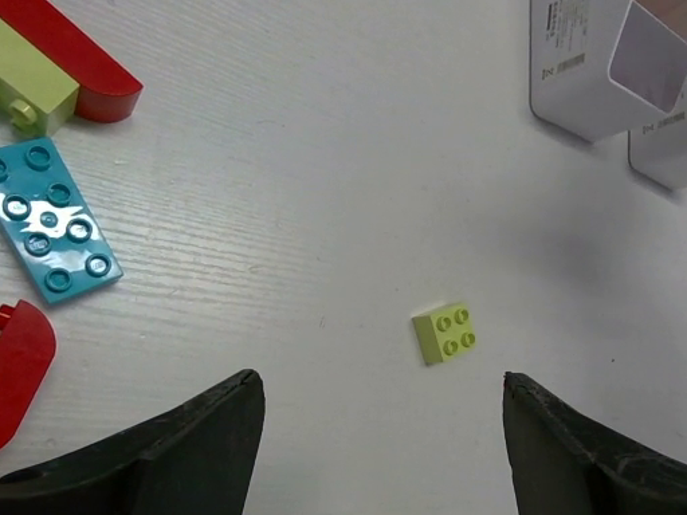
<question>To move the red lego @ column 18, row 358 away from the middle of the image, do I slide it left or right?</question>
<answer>left</answer>
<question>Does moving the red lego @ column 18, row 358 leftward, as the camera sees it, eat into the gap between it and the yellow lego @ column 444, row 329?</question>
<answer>no</answer>
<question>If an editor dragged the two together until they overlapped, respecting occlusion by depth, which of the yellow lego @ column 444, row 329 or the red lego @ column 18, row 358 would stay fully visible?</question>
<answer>the red lego</answer>
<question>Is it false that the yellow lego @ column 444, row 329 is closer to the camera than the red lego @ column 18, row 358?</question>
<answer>yes</answer>
